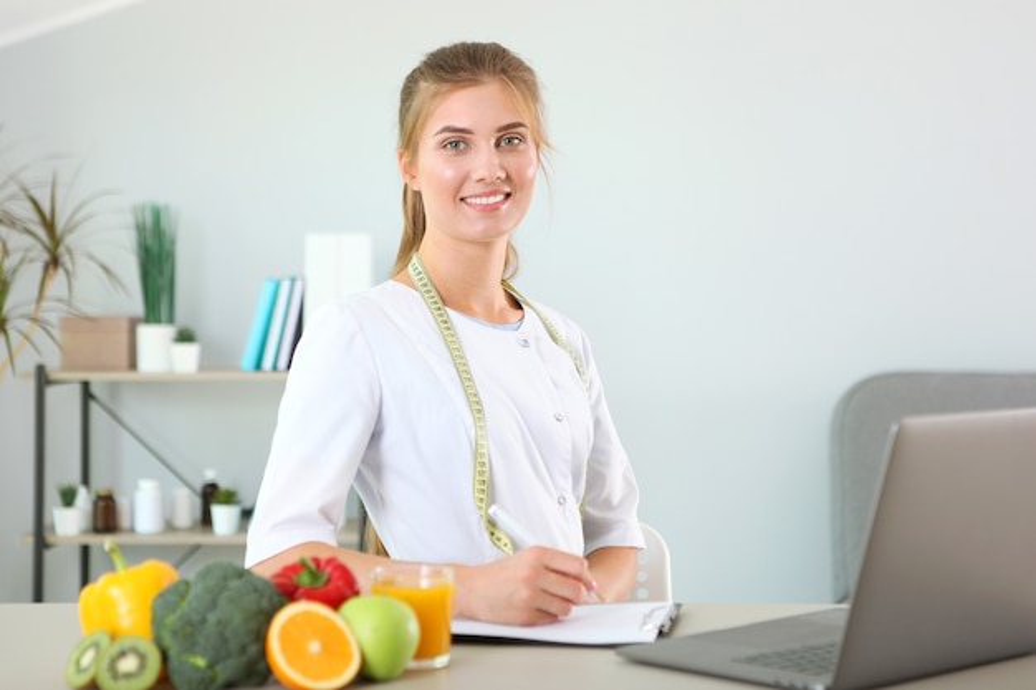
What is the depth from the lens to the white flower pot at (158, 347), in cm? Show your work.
Edges: (156, 323), (156, 372)
Real size across the view ≈ 13.7 cm
Size in the image = 372 - 323 = 49 px
Focal length ≈ 1510 px
Depth = focal length · real size / size in the image = 1510 · 13.7 / 49 = 422.2 cm
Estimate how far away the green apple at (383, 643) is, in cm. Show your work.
Edges: (378, 595), (378, 681)
Real size across the view ≈ 7.6 cm
Size in the image = 681 - 595 = 86 px
Depth = focal length · real size / size in the image = 1510 · 7.6 / 86 = 133.4 cm
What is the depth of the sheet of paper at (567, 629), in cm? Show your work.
Edges: (451, 633), (671, 620)
Real size across the view ≈ 22.7 cm
Size in the image = √((671 - 451)² + (633 - 620)²) = 220 px
Depth = focal length · real size / size in the image = 1510 · 22.7 / 220 = 155.8 cm
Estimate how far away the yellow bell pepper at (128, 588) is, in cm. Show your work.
Edges: (120, 550), (83, 635)
Real size across the view ≈ 8.3 cm
Size in the image = √((120 - 83)² + (635 - 550)²) = 93 px
Depth = focal length · real size / size in the image = 1510 · 8.3 / 93 = 134.8 cm
